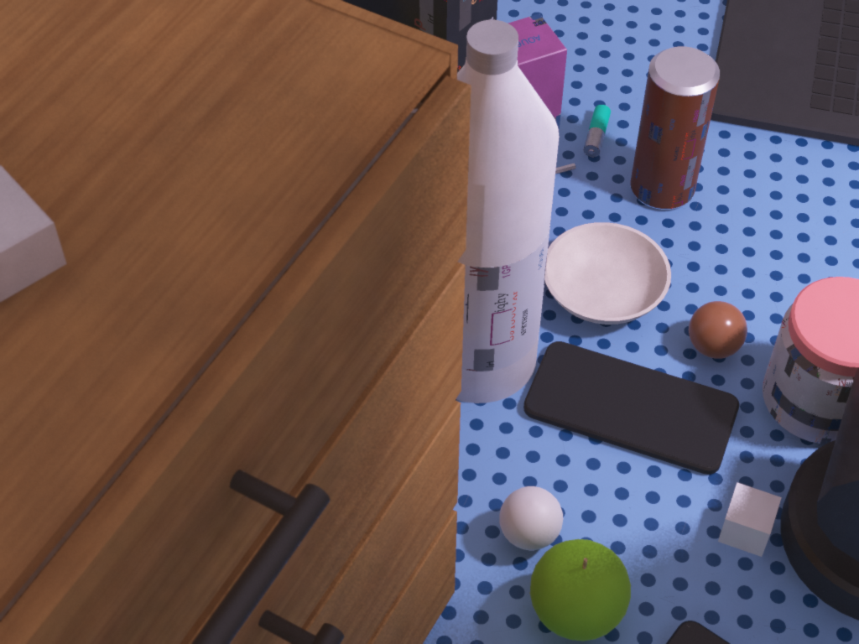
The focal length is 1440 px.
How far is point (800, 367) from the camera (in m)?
0.98
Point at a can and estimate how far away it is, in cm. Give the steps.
Position in the image: (674, 127)
Edge pixels: (640, 121), (706, 134)
Apparent span = √((706 - 640)² + (134 - 121)²) = 67 px
Physical span ≈ 5.1 cm
Distance = focal length × physical span / apparent span = 1440 × 5.1 / 67 = 109.6 cm
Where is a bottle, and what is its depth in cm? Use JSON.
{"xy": [504, 215], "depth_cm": 89.6}
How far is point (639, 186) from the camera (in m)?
1.16
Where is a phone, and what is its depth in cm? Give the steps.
Position in the image: (632, 407)
Edge pixels: (535, 375), (729, 437)
Apparent span = √((729 - 535)² + (437 - 375)²) = 204 px
Physical span ≈ 14.6 cm
Distance = focal length × physical span / apparent span = 1440 × 14.6 / 204 = 103.1 cm
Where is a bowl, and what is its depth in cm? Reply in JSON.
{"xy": [606, 272], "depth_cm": 112.7}
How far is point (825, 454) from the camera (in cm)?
98.9
